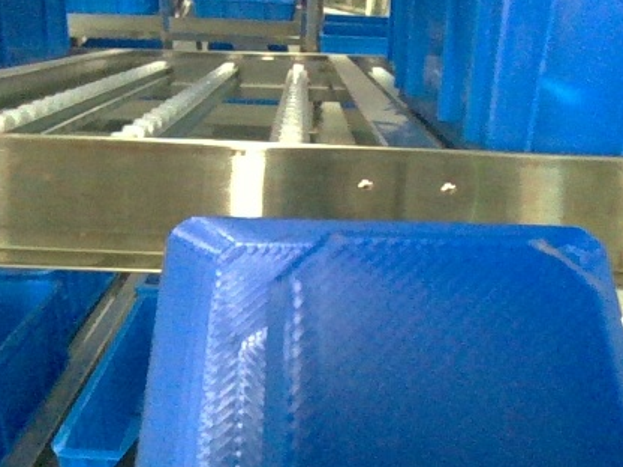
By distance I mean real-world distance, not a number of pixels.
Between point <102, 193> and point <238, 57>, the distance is 101.6 cm.
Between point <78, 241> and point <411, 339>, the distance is 39.8 cm.
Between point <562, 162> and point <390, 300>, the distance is 35.4 cm.
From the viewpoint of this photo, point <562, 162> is 38.7 cm away.
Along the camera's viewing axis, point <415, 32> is 65.2 cm out.
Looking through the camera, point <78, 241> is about 42.5 cm away.
